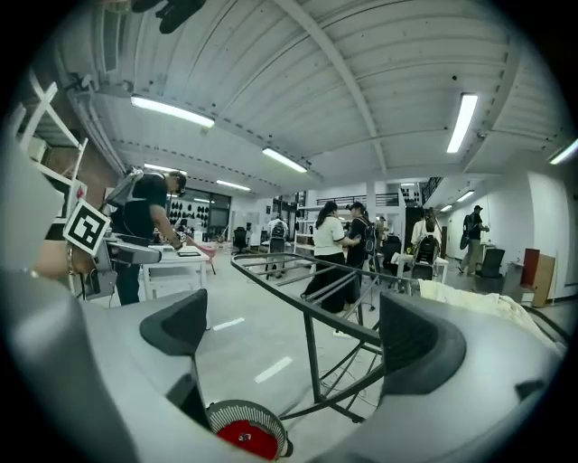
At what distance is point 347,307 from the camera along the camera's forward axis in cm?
175.5

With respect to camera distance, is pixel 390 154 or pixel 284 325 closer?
pixel 284 325

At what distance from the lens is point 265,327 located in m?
1.308

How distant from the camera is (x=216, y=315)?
1.392 metres

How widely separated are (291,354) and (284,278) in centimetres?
207.1

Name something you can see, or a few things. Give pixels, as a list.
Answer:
- basket [243, 417]

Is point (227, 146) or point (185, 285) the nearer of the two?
point (185, 285)

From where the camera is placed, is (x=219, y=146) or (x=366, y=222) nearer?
(x=366, y=222)

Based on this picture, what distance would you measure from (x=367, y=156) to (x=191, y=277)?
155.02 inches

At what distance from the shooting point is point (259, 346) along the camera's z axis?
101.3cm

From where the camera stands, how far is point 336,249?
5.538ft

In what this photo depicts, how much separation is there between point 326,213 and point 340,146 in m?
1.826

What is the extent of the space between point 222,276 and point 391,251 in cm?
408.5

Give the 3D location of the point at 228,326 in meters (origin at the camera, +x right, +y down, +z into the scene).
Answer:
(-0.646, 1.069, 1.228)

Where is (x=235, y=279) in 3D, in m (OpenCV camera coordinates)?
(-1.118, 1.082, 2.666)

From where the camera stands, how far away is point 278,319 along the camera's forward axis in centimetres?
148.5

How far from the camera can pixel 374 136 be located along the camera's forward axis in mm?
1826

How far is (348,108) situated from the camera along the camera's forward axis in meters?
1.553
